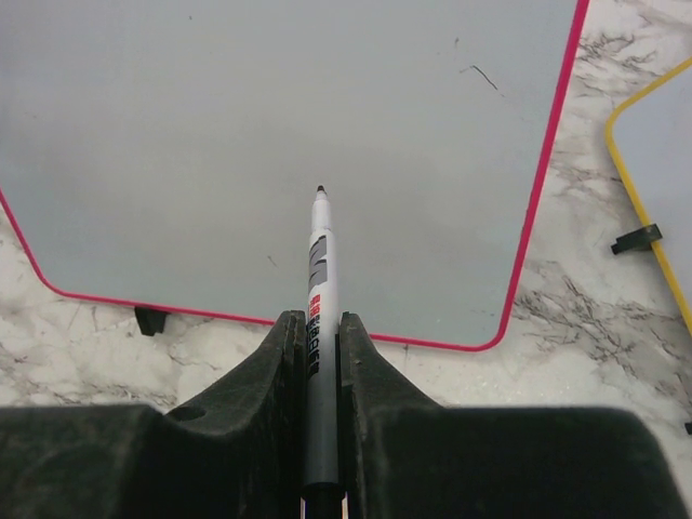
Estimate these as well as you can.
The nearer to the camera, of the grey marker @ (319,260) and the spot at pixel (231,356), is the grey marker @ (319,260).
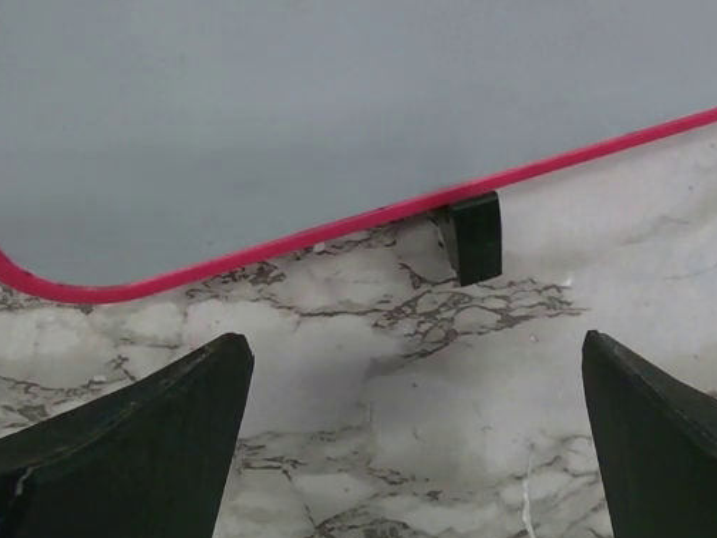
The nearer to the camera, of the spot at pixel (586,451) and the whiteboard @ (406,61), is the whiteboard @ (406,61).
